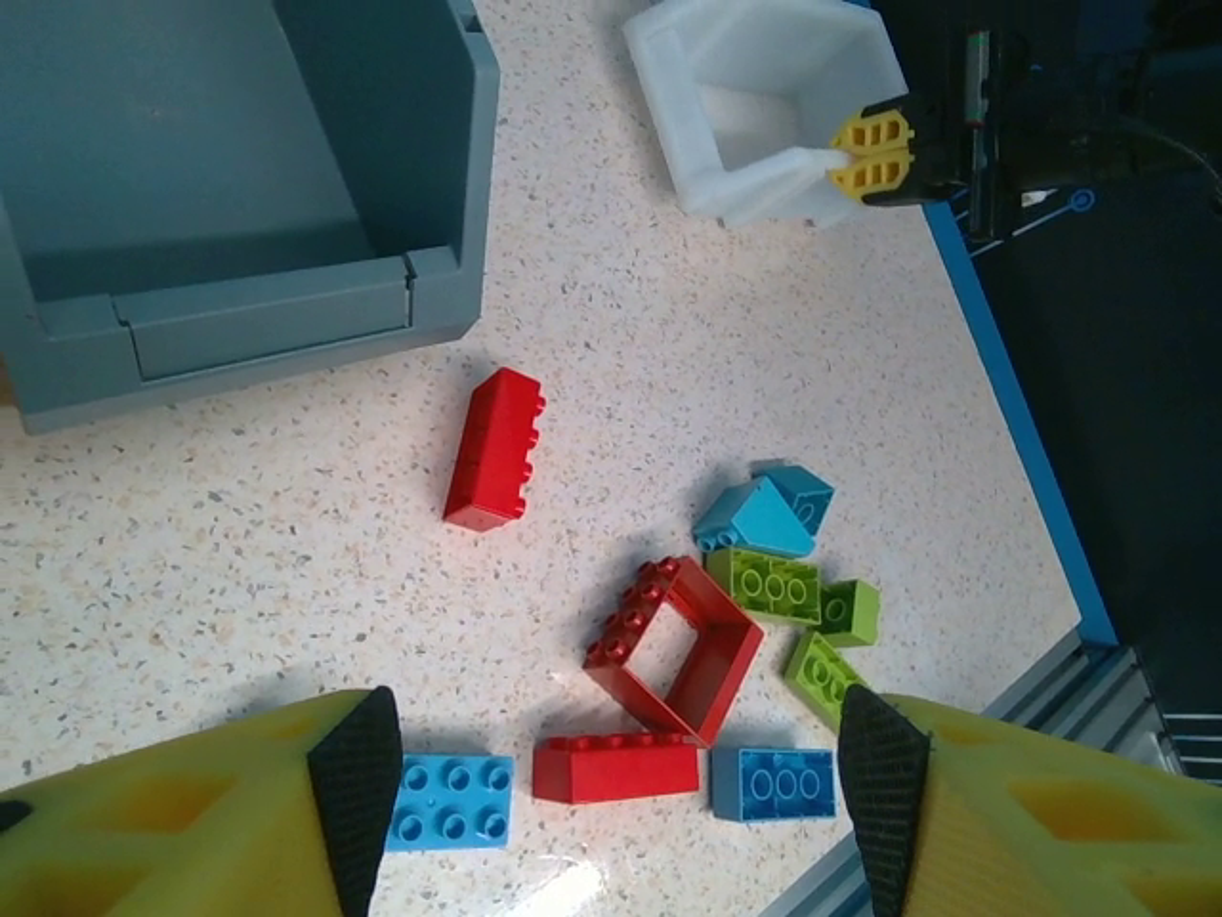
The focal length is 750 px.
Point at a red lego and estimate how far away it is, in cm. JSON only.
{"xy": [711, 677], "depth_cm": 34.4}
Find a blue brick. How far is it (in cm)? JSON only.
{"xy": [451, 803], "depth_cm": 26.8}
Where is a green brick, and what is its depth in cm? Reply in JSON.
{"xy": [770, 587], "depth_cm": 39.1}
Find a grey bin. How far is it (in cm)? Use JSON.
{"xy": [243, 182], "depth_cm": 30.1}
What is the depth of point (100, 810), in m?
0.062
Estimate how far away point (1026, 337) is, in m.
0.648
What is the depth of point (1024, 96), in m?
0.349
